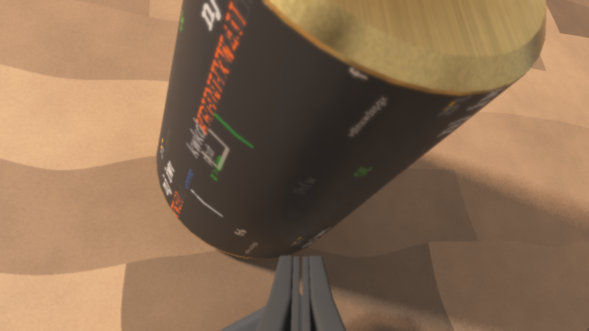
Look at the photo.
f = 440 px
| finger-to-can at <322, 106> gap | 7 cm |
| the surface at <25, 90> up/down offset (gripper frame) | Up by 5 cm |
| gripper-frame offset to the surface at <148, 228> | Left by 5 cm, up by 1 cm, forward by 2 cm |
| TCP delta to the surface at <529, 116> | Right by 13 cm, up by 1 cm, forward by 14 cm |
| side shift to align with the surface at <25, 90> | Left by 10 cm |
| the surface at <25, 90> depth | 16 cm |
